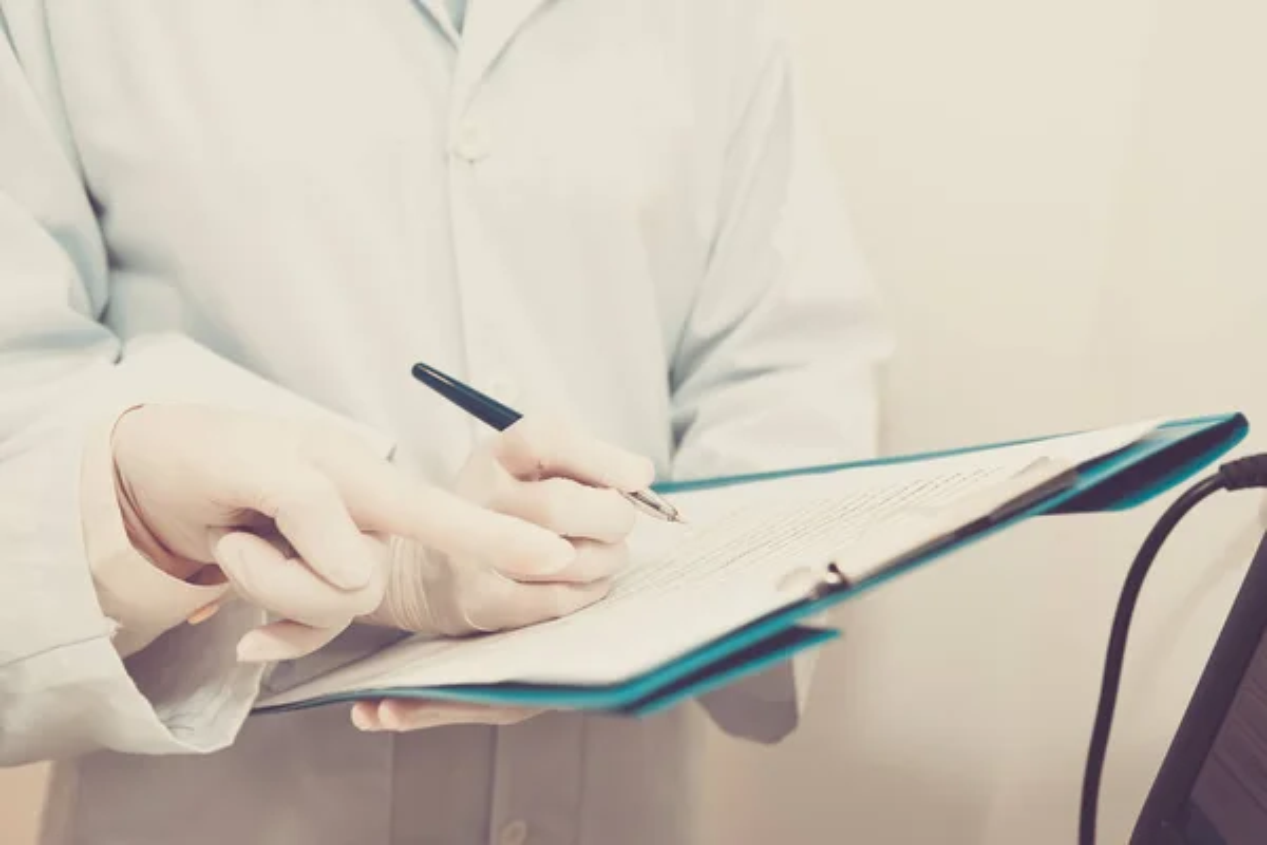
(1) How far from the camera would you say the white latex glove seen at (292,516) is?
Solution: 0.576 m from the camera.
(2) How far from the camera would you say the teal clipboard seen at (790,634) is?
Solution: 0.477 m from the camera.
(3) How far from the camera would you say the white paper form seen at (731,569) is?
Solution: 0.539 m from the camera.
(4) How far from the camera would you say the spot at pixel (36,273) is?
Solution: 0.656 m from the camera.
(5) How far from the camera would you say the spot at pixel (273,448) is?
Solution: 0.590 m from the camera.
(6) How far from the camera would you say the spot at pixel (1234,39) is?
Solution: 0.799 m from the camera.
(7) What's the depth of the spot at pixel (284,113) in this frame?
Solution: I'd estimate 0.701 m.
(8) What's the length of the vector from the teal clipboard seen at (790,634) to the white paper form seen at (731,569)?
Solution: My estimate is 0.065 m.
